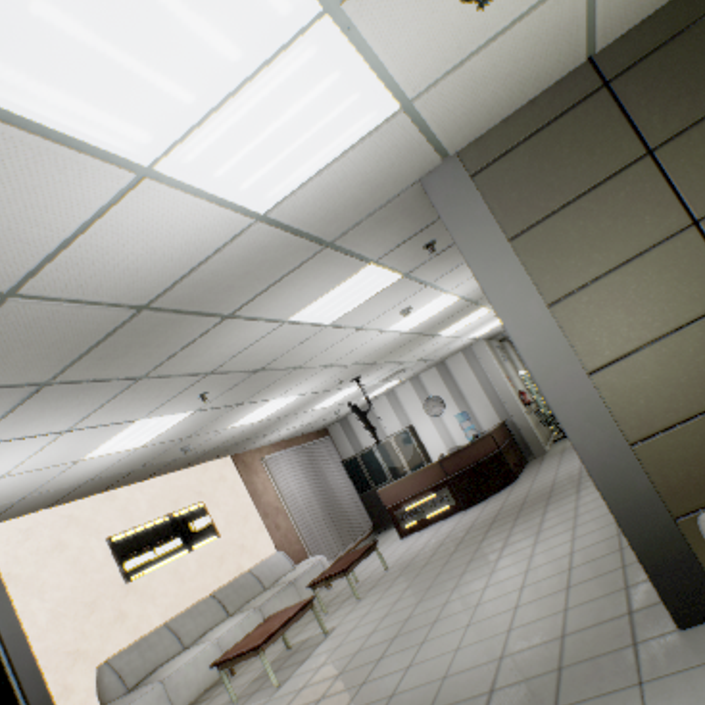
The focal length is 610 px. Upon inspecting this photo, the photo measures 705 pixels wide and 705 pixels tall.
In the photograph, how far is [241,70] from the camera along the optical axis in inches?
95.0

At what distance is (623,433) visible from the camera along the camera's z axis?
12.6 ft

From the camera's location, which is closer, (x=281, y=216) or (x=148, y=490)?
(x=281, y=216)

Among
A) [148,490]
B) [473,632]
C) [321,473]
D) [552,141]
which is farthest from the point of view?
[321,473]

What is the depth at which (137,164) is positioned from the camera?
103 inches

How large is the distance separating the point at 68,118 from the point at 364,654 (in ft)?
19.6

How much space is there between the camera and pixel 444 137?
3883 mm

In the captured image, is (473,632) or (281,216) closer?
(281,216)

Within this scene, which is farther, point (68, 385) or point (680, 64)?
point (68, 385)

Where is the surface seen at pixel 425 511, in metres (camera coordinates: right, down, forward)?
(1.55, 3.46, 13.08)

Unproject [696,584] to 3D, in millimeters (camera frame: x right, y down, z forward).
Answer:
(2046, 1397, 3669)

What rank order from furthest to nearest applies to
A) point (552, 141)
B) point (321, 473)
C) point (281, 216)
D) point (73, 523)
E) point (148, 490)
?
point (321, 473)
point (148, 490)
point (73, 523)
point (552, 141)
point (281, 216)

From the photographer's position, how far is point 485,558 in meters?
7.92

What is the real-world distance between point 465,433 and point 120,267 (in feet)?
45.3

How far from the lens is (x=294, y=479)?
1432cm

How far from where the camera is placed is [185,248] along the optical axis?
11.4ft

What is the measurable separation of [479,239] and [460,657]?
338cm

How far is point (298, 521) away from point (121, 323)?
10.2 m

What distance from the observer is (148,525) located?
9698 mm

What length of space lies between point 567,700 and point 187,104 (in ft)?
12.2

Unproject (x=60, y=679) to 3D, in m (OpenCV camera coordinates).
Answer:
(-3.62, 4.05, 7.21)

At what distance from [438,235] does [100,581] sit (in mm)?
6747

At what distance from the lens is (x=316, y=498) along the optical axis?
14.7 m
